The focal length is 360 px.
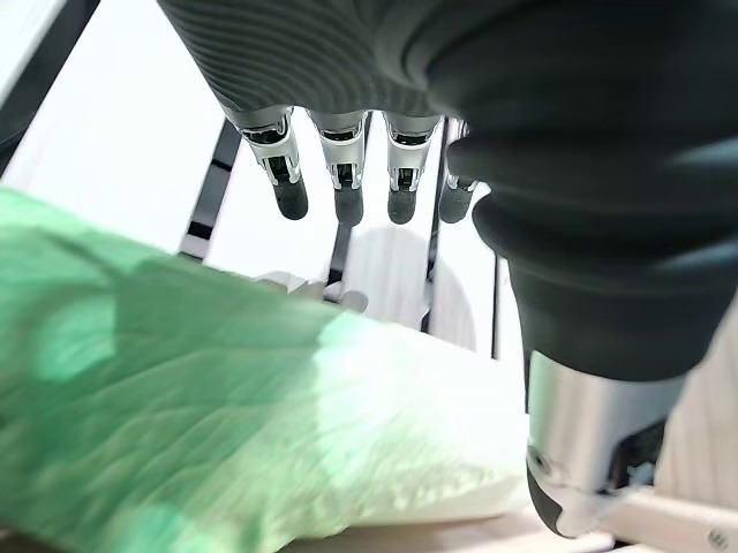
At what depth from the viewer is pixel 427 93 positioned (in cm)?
6.9

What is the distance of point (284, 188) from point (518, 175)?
0.110 meters

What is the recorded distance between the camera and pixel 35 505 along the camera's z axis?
0.104 m

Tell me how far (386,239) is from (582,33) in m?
0.249

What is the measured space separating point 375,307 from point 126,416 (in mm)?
183

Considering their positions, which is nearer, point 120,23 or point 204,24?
point 204,24

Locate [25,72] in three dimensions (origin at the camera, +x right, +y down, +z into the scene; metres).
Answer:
(-0.176, -0.113, 0.178)

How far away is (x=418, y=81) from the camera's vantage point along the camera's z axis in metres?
0.066

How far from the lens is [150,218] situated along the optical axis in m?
0.204

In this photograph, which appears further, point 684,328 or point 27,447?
point 27,447

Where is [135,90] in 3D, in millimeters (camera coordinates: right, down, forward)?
(-138, -118, 207)

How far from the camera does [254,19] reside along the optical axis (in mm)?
65

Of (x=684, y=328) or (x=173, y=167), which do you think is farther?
(x=173, y=167)

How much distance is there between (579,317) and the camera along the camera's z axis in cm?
7.7

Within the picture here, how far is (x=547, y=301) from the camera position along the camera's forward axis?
7.8 centimetres

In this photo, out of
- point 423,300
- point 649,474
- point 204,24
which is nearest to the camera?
point 204,24

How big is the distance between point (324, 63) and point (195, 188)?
7.03 inches

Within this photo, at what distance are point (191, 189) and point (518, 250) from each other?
0.210 m

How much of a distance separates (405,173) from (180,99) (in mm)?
159

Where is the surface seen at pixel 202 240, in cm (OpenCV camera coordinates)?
(-10.6, -3.5, 21.9)

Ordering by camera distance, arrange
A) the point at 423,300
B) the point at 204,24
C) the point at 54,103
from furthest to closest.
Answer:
the point at 423,300
the point at 54,103
the point at 204,24

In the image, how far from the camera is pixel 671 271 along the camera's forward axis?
0.063 meters

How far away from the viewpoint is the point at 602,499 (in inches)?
3.80
